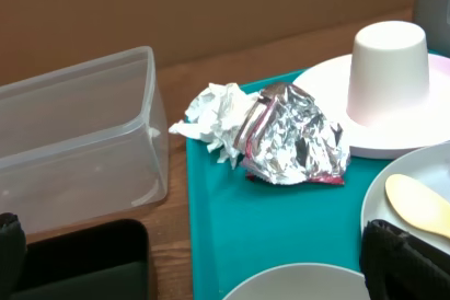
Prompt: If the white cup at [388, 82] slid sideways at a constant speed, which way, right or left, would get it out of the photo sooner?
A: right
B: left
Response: A

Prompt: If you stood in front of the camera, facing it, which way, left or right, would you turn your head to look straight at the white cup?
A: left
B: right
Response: A

